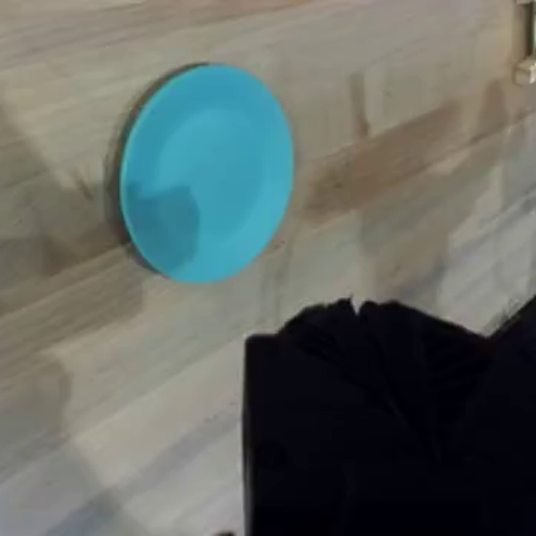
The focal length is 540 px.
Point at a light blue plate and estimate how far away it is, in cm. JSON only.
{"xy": [209, 149], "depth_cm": 28.6}
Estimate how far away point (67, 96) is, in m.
0.235
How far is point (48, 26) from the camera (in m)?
0.222
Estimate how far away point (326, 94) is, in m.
0.337
